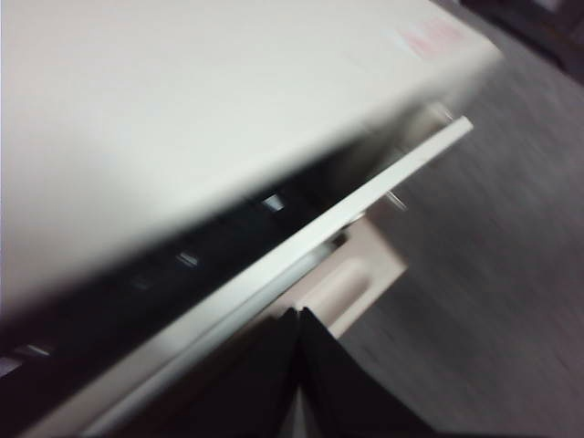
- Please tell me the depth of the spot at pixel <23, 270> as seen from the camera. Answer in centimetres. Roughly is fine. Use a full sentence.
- The spot at pixel <23, 270> lies at roughly 10 centimeters from the camera.
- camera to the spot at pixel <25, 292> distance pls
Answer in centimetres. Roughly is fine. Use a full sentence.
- Measured from the camera, the spot at pixel <25, 292> is 10 centimeters away.
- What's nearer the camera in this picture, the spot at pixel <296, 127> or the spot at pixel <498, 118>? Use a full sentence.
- When the spot at pixel <296, 127> and the spot at pixel <498, 118> are compared by distance to the camera, the closer is the spot at pixel <296, 127>.
